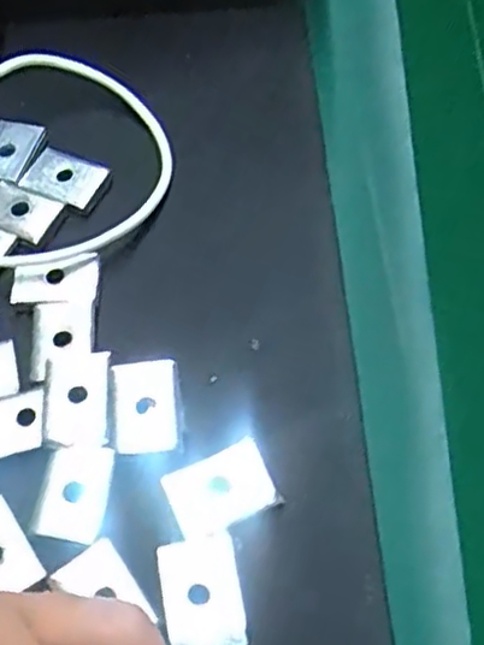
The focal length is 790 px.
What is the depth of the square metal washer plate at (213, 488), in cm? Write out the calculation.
Endpoints: (172, 513), (267, 468)
Real span ≈ 2.8 cm
Apparent span = √((267 − 172)² + (513 − 468)²) = 105 px
Distance = focal length × real span / apparent span = 790 × 2.8 / 105 = 21.1 cm
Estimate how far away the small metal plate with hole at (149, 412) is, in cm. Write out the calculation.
Endpoints: (144, 361), (144, 454)
Real span ≈ 2.7 cm
Apparent span = 454 − 361 = 93 px
Distance = focal length × real span / apparent span = 790 × 2.7 / 93 = 22.9 cm
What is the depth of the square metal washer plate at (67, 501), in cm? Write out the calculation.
Endpoints: (85, 446), (65, 541)
Real span ≈ 2.7 cm
Apparent span = √((85 − 65)² + (541 − 446)²) = 97 px
Distance = focal length × real span / apparent span = 790 × 2.7 / 97 = 22.0 cm
